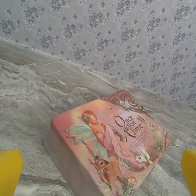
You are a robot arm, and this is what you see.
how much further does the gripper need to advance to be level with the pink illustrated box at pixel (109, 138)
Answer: 17.2 cm
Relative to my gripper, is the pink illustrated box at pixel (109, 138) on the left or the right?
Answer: right
